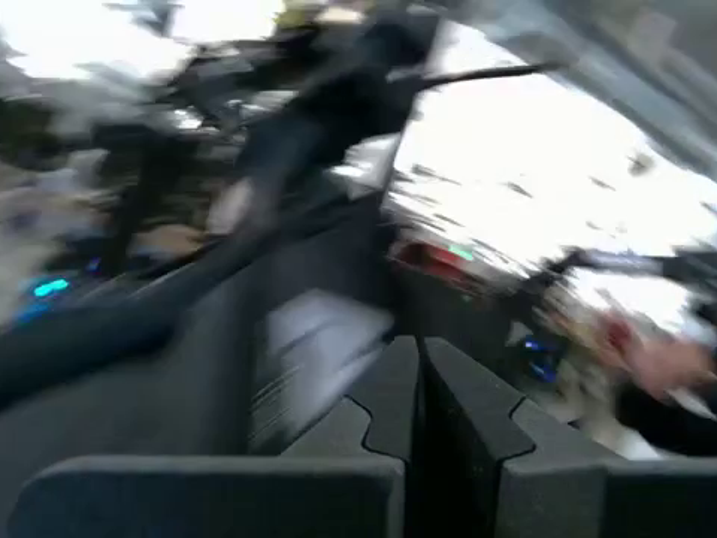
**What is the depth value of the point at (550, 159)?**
Roughly 338.4 centimeters.

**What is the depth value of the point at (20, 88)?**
Roughly 337.0 centimeters.

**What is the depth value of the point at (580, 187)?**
Roughly 335.8 centimeters.

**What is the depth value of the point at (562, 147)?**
Roughly 338.0 centimeters.

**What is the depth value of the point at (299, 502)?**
Roughly 3.5 centimeters.

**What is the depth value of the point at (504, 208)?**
Roughly 339.3 centimeters.

